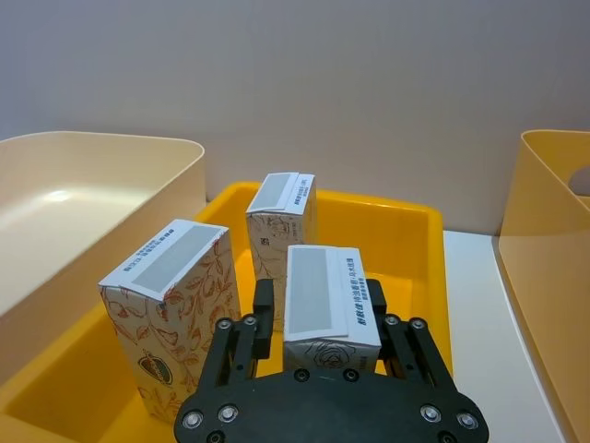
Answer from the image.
How far back from the lens is the surface at (x=325, y=372)?
1. 4.8 in
2. 9.8 in
3. 6.8 in
1

How far into the scene is the surface at (x=460, y=246), counting from the camera?
1. 10.0 in
2. 14.6 in
2

Compute the depth of the surface at (x=230, y=412) in camera coordinates.
1. 13.3 in
2. 23.6 in
3. 7.6 in
4. 4.3 in
4

Compare the depth of the surface at (x=352, y=254) and the surface at (x=91, y=73); which is closer to the camera?
1. the surface at (x=352, y=254)
2. the surface at (x=91, y=73)
1

how far away is the surface at (x=330, y=221) from the camera in this shot
1. 12.4 in
2. 19.8 in
1

How far into the scene is the surface at (x=438, y=110), counting from the camera?
1. 21.7 in
2. 35.1 in
3. 13.4 in
3

Not the pixel distance, the real one: how far is the surface at (x=460, y=246) from the surface at (x=330, y=221)?
1. 6.0 in
2. 1.1 in
3. 3.4 in
4. 1.9 in
1

